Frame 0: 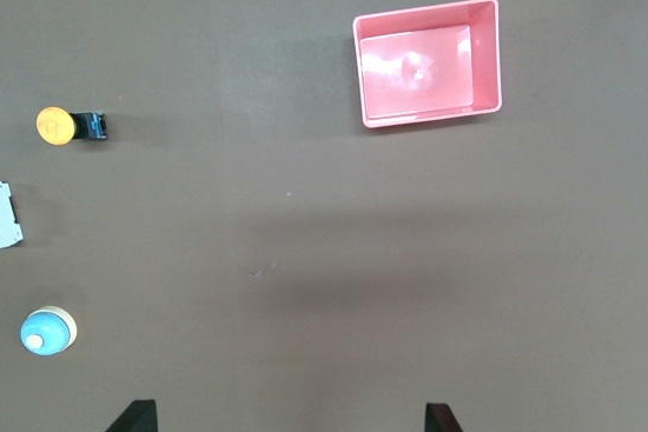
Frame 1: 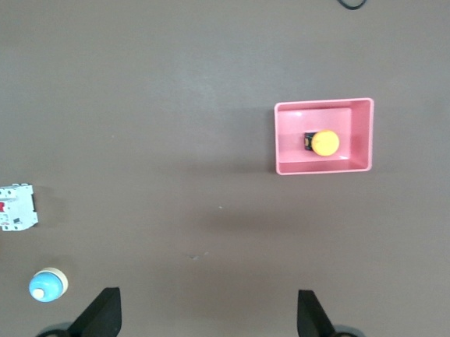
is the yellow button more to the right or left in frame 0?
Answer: left
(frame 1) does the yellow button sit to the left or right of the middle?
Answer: right
